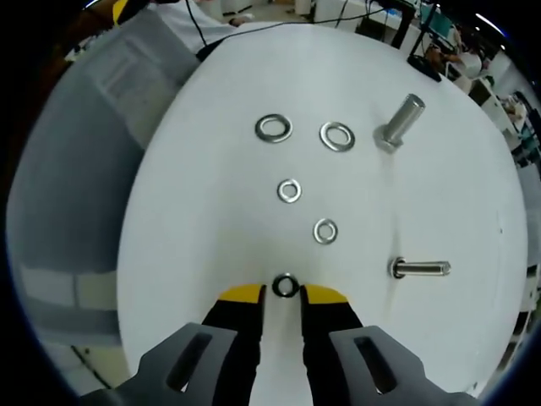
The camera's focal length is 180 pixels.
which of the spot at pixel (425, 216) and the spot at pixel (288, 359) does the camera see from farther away the spot at pixel (425, 216)
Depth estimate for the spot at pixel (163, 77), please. 17.2 centimetres
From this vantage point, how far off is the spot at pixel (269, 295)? 11.9 centimetres
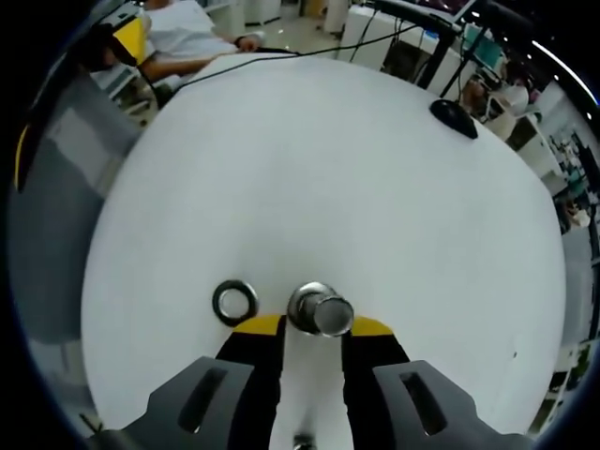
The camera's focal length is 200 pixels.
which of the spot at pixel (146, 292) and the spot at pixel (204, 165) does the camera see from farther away the spot at pixel (204, 165)
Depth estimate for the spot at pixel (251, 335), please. 7.8 centimetres
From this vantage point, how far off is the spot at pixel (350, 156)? 18.0 centimetres
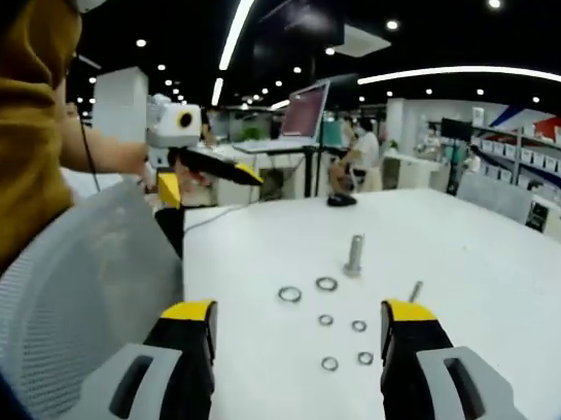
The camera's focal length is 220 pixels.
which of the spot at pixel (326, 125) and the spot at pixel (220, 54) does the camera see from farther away the spot at pixel (220, 54)
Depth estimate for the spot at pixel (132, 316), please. 18.2 centimetres
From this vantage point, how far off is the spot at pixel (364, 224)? 52.4 centimetres
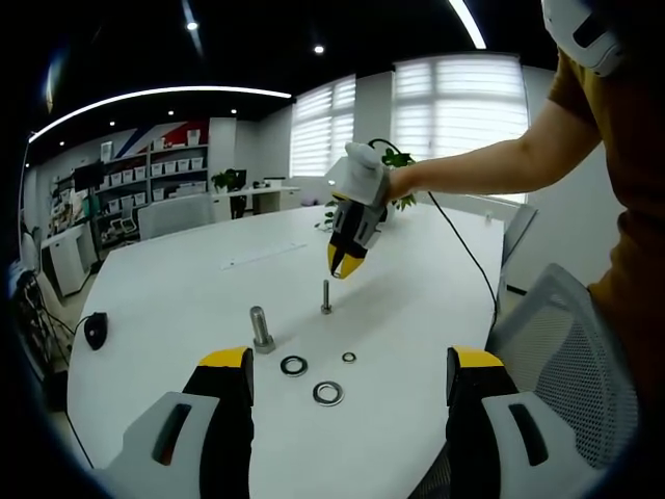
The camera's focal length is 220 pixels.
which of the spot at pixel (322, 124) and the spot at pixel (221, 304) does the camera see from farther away the spot at pixel (322, 124)
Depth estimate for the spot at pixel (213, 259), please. 56.1 centimetres
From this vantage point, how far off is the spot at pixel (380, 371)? 25.4 centimetres
